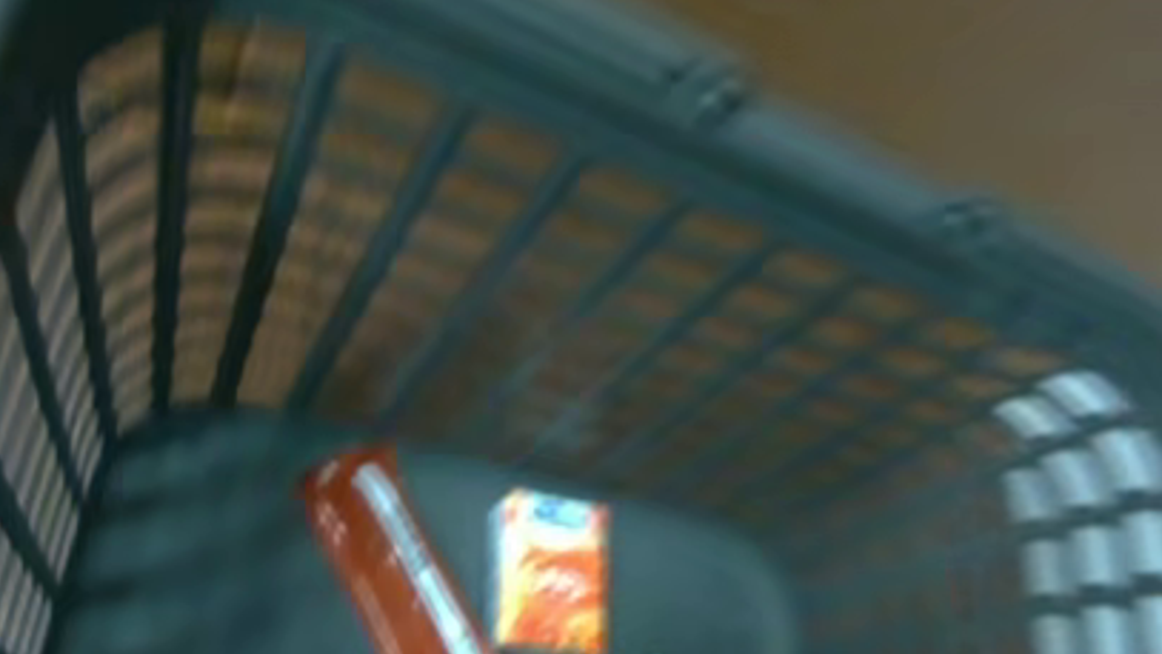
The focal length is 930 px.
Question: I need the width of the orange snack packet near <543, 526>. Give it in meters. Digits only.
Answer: 0.055

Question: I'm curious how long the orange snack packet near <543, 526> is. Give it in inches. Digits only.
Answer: 3.0

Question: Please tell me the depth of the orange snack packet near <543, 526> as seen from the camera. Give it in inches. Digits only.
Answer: 17.8

